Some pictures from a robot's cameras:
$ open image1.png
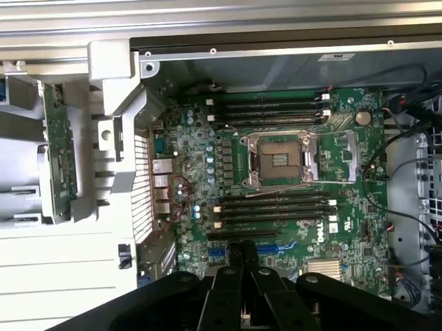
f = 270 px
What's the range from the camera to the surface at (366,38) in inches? 8.1 inches, roughly.
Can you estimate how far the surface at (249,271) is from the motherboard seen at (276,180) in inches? Estimated: 10.0 inches.
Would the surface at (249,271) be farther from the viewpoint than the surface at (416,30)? no
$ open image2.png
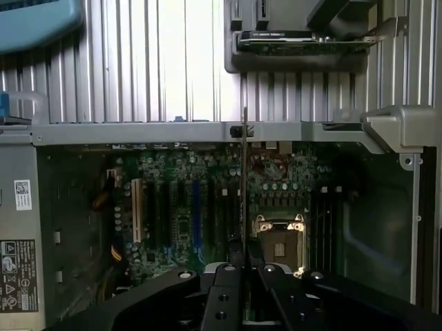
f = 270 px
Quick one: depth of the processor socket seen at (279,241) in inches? I'd say 15.1 inches.
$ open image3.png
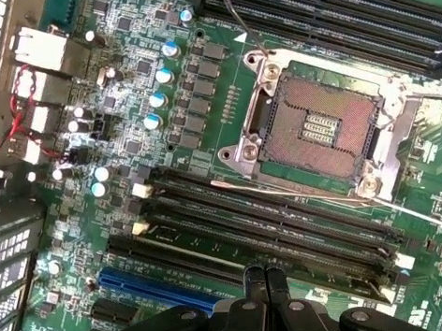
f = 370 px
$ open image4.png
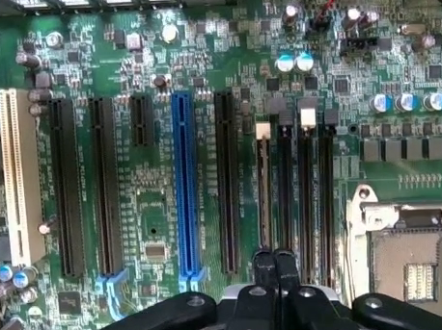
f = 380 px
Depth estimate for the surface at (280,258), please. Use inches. The depth is 5.7 inches.
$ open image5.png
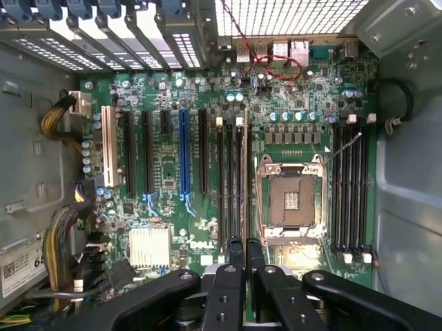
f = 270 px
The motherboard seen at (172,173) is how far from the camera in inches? Around 11.9 inches.
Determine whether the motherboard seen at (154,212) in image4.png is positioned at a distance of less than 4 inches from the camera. no
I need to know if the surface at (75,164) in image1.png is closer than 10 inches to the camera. no
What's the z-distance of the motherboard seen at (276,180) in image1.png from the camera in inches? 14.1 inches.
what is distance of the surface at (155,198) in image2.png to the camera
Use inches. Looks like 14.8 inches.
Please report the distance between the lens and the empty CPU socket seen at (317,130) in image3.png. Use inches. Estimated at 8.2 inches.
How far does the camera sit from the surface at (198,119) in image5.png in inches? Somewhere near 11.5 inches.
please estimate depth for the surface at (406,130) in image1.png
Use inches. Somewhere near 14.1 inches.
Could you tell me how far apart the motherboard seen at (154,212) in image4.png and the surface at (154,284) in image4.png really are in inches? Estimated: 1.5 inches.
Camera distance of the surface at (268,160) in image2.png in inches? 14.9 inches from the camera.
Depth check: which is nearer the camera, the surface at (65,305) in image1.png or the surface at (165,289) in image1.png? The surface at (165,289) in image1.png, I think.
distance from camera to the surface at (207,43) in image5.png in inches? Estimated at 10.0 inches.
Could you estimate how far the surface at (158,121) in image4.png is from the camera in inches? Its depth is about 7.6 inches.
